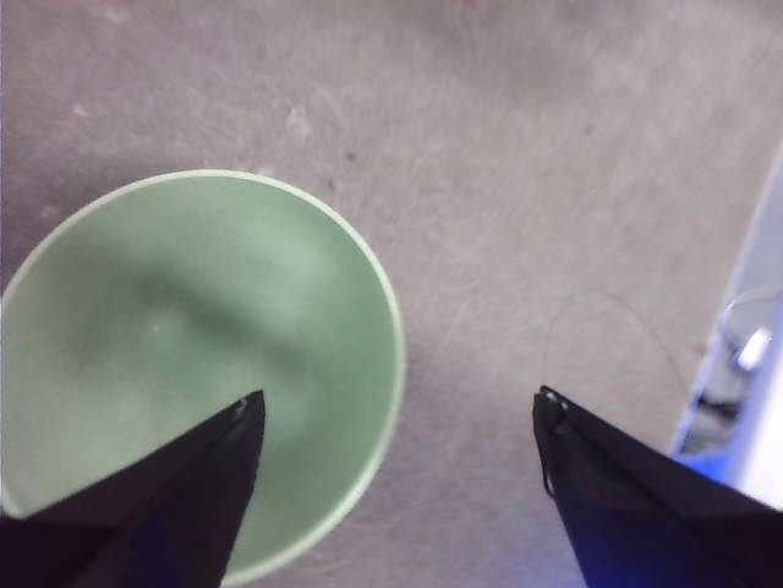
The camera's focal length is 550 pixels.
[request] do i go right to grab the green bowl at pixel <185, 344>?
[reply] no
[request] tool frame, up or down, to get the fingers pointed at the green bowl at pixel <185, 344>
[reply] down
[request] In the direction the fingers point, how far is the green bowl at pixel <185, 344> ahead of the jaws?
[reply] 15.1 centimetres
